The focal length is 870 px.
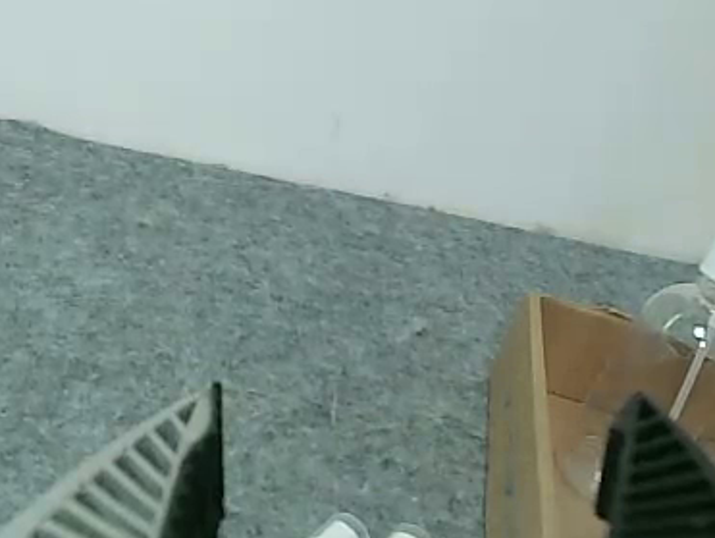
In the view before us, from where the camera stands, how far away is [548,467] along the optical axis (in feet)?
1.178

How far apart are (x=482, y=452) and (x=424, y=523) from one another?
0.063m

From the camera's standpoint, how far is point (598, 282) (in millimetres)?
596

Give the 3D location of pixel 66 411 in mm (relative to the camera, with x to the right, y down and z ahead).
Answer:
(-134, 66, 396)

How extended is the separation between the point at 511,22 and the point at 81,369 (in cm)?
34.2

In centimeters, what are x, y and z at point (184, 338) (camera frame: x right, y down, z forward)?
(-9.2, 3.7, 45.6)

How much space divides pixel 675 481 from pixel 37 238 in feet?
1.453

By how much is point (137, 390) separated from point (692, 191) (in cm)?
42.2

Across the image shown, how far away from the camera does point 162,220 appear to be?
531 mm

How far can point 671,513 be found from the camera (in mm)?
101

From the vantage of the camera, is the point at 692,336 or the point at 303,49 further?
the point at 303,49

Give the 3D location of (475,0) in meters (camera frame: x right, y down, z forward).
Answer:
(0.074, -0.169, 0.552)

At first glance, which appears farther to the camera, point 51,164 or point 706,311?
point 51,164

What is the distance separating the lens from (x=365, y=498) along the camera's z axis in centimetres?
40.0

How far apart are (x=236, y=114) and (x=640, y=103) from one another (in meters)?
0.274

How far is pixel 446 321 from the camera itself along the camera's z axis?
1.715 feet

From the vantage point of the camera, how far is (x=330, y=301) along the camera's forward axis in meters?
0.511

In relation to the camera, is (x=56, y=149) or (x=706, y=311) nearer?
(x=706, y=311)

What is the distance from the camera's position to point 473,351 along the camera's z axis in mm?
505

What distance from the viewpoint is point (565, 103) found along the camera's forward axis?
595 mm

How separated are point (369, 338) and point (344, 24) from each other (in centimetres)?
21.0
